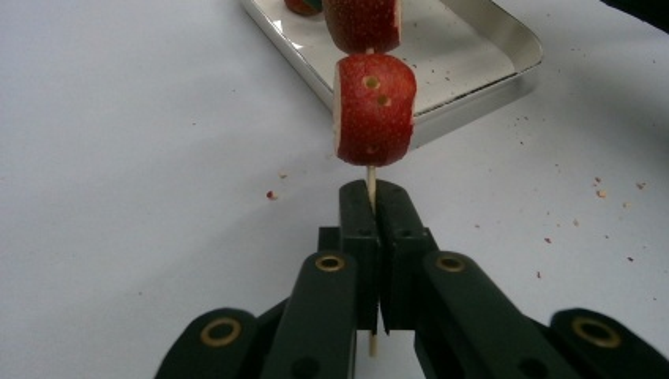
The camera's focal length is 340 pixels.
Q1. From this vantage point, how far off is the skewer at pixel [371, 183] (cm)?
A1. 9.6 cm

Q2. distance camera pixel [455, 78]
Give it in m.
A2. 0.195 m

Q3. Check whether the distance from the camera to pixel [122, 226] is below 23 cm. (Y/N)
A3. Y

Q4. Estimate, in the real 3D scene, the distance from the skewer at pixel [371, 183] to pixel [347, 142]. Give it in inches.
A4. 0.6 in

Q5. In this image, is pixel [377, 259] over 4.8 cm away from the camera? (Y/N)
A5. Y

